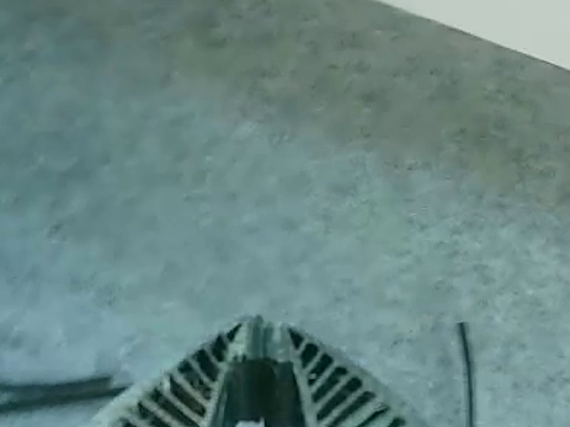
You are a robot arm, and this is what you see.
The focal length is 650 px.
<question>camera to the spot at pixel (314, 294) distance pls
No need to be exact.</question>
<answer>36 cm</answer>
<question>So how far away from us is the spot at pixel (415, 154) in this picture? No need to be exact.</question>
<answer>41 cm</answer>
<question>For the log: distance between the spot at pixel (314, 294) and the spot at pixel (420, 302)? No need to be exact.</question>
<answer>6 cm</answer>
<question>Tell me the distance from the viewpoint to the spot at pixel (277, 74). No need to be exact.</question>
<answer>43 cm</answer>
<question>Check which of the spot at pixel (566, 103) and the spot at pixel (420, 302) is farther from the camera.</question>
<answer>the spot at pixel (566, 103)</answer>
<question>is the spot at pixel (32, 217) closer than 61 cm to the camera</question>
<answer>yep</answer>
